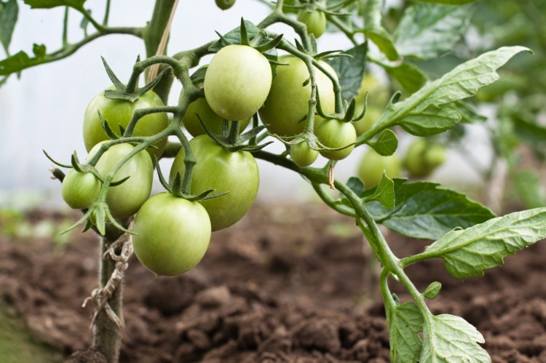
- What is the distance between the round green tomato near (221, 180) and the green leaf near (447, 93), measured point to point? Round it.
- about 15 cm
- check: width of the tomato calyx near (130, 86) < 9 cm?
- yes
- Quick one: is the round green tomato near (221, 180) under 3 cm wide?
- no
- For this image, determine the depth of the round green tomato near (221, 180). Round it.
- about 49 cm
